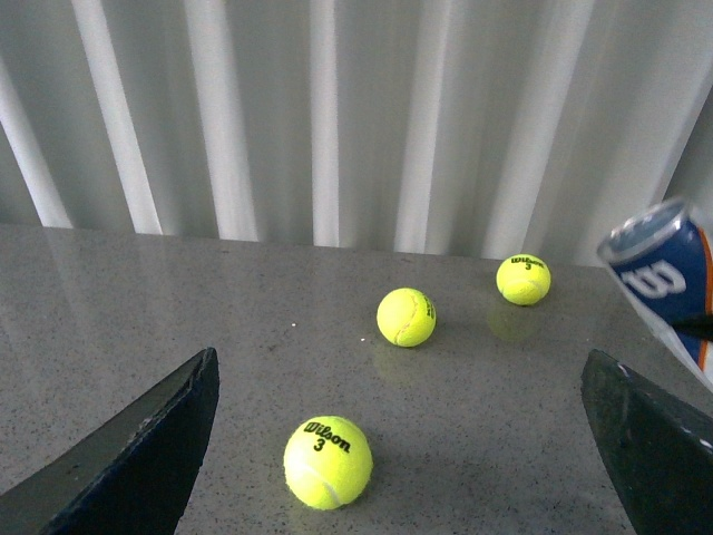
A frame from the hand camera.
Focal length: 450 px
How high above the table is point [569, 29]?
It's 32.8 cm up.
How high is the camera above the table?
It's 33.4 cm up.
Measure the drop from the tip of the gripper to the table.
The tips are 26.4 cm up.
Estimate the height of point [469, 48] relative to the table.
It's 29.9 cm up.
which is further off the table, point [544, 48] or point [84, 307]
Point [544, 48] is higher.
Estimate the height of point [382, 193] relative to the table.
It's 9.2 cm up.
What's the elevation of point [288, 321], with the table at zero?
It's 0.0 cm up.
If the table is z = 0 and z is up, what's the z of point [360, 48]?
Its height is 29.1 cm.
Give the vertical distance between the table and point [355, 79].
Its height is 25.4 cm.
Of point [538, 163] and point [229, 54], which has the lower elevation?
Point [538, 163] is lower.
